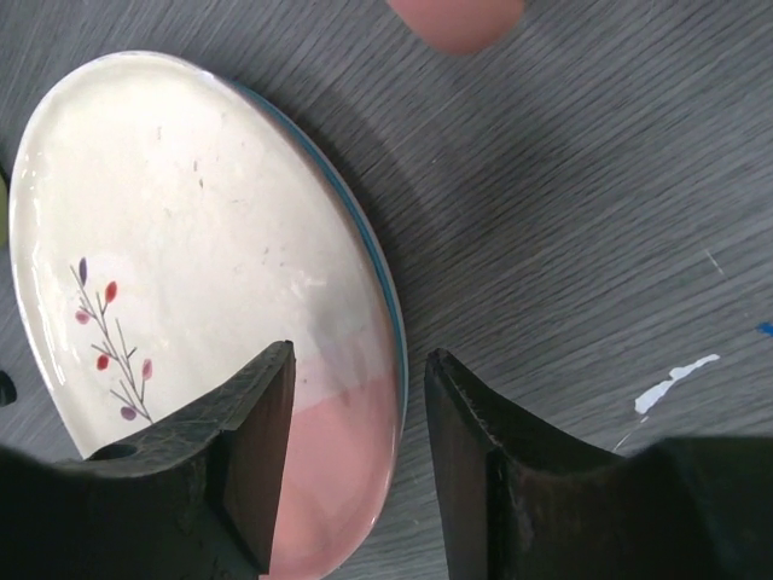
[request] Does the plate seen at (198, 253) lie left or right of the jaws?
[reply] Left!
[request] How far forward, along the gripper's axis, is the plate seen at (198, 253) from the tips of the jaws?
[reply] About 5.1cm, forward only.
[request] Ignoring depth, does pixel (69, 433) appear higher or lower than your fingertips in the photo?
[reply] Pixel (69, 433) is lower in the photo.
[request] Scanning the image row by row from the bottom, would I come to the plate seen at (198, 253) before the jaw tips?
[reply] No.
